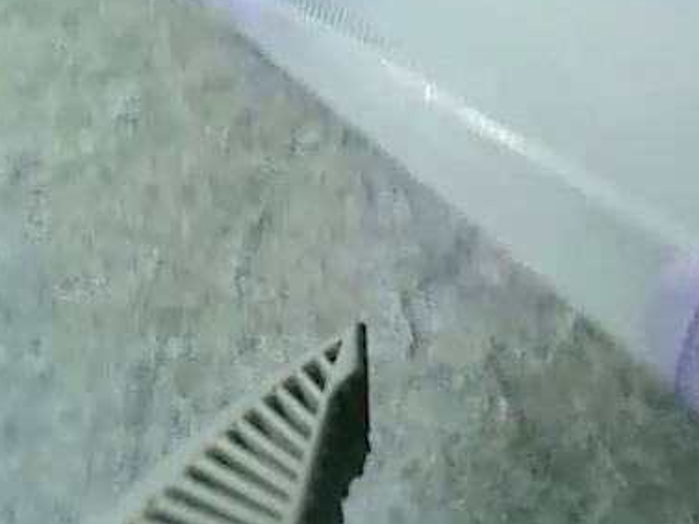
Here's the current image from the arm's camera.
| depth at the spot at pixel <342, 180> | 249 millimetres |
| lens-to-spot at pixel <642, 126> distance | 221 millimetres |
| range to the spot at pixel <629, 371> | 212 millimetres |
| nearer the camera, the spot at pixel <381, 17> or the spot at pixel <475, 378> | the spot at pixel <475, 378> |
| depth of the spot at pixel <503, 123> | 230 millimetres |
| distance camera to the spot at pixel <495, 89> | 235 millimetres |
